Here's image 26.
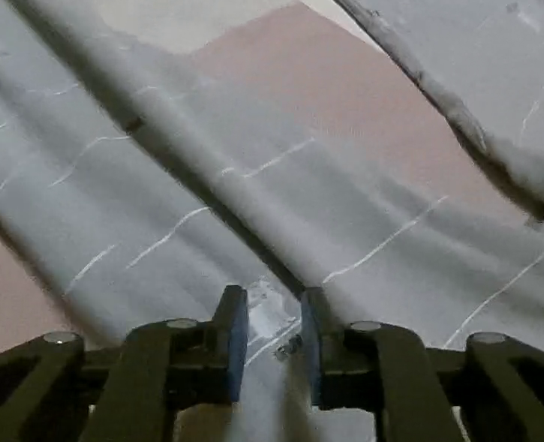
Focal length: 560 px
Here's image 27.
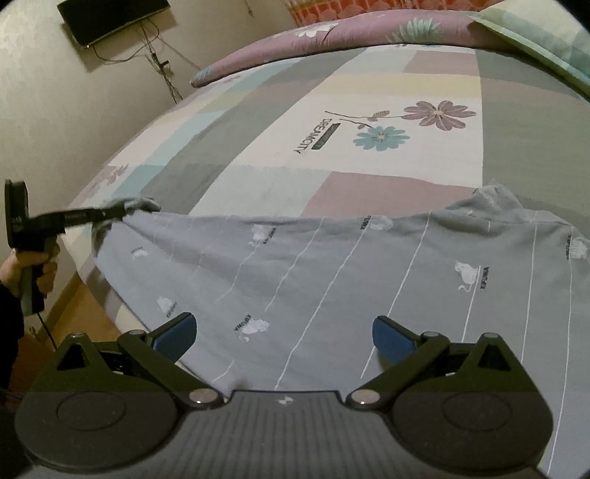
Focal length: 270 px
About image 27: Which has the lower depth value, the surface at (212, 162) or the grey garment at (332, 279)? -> The grey garment at (332, 279).
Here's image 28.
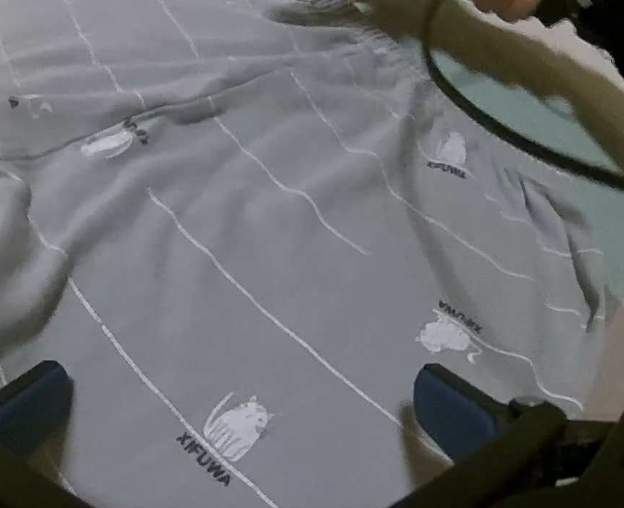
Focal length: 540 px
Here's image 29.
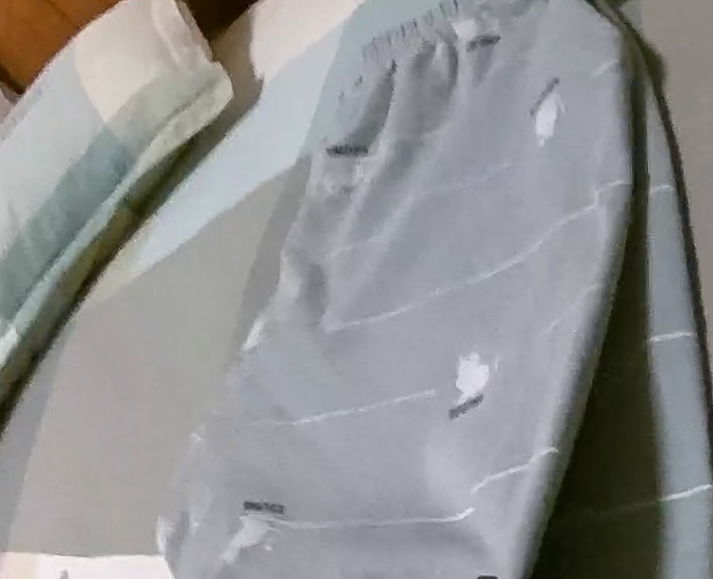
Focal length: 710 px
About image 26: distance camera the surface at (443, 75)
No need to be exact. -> 271 mm.
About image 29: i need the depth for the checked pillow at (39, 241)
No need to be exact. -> 675 mm.
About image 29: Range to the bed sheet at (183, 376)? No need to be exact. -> 408 mm.
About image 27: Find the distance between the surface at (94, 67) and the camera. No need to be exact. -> 1061 mm.
